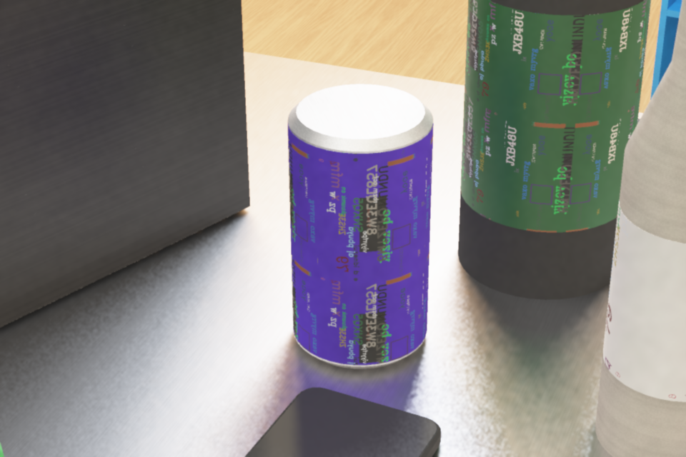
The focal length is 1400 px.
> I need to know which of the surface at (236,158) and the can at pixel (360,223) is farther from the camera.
the surface at (236,158)
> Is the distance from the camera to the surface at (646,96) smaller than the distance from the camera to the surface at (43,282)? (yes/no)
no
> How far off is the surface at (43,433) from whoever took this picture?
I'd estimate 626 mm.
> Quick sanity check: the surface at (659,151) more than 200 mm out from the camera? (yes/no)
yes
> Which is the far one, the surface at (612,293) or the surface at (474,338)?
The surface at (474,338) is the more distant one.
